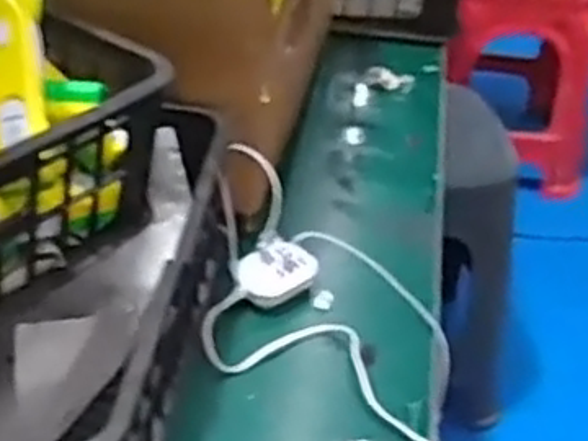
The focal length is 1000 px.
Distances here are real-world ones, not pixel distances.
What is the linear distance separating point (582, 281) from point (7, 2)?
4.877ft

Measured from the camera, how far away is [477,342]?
153.8 cm

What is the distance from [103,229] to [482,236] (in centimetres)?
87.6

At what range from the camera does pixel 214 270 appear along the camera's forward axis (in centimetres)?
89.7

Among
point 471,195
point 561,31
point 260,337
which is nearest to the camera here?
point 260,337

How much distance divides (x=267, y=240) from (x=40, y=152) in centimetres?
32.0

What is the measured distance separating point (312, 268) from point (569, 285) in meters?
1.172

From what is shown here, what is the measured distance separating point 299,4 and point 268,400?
1.213ft

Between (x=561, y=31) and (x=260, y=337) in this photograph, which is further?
(x=561, y=31)

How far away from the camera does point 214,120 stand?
0.848 metres

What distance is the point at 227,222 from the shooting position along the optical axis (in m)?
0.924

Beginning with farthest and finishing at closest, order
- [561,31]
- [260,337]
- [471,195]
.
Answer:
[561,31] > [471,195] > [260,337]

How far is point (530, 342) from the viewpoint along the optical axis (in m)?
1.940

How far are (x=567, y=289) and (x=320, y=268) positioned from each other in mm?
1167

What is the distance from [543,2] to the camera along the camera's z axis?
76.92 inches

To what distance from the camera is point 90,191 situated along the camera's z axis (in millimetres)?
702

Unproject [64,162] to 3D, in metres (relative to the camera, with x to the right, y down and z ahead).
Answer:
(-0.153, -0.039, 0.652)

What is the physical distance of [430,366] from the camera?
33.83 inches

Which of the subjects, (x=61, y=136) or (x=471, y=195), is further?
(x=471, y=195)

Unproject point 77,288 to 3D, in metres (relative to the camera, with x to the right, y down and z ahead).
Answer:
(-0.183, 0.058, 0.831)

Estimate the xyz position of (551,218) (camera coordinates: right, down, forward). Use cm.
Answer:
(51.4, -0.5, 208.0)

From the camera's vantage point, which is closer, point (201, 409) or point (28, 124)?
point (28, 124)

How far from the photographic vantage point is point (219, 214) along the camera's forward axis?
0.920 meters
